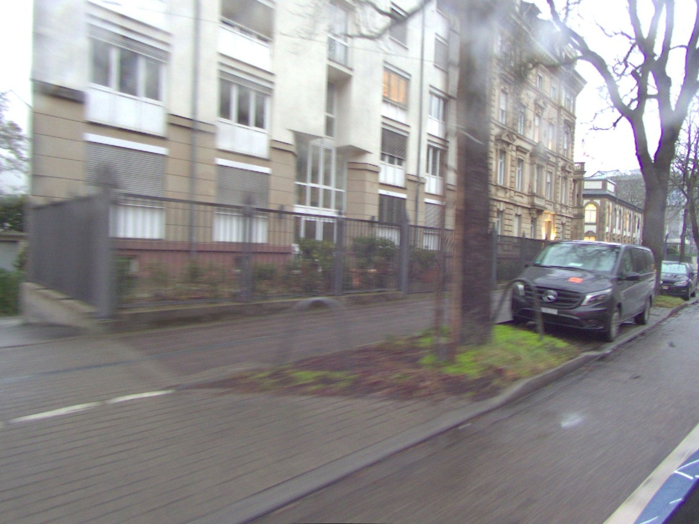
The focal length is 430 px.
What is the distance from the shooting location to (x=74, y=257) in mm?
7568

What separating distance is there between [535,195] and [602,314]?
88.5 ft

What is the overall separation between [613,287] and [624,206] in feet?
177

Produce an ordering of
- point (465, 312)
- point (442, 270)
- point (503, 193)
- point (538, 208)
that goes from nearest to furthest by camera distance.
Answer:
point (442, 270) < point (465, 312) < point (503, 193) < point (538, 208)

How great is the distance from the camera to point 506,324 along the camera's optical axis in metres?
8.40

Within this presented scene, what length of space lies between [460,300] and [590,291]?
339cm

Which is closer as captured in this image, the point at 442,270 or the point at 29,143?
the point at 442,270

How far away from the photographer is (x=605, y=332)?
814cm

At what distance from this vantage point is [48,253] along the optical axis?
8890mm

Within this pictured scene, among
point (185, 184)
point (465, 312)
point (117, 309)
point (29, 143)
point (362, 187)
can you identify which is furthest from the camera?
point (362, 187)

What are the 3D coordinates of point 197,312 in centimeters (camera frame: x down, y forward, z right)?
(83, 730, -258)

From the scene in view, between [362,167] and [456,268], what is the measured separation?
1452 centimetres

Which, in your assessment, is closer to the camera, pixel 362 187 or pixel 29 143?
pixel 29 143

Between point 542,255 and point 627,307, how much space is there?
72.9 inches

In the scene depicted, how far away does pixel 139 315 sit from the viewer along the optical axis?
6.60 metres

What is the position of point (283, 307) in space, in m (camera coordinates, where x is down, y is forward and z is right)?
(0.86, 8.63, -1.31)

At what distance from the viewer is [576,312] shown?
8.40m

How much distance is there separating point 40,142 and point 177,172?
3.47 metres

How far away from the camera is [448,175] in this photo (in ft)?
17.4

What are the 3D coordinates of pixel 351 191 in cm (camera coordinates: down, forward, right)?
(-299, 1909, 11)

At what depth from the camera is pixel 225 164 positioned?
14.2 metres

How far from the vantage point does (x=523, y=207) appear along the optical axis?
31582 mm
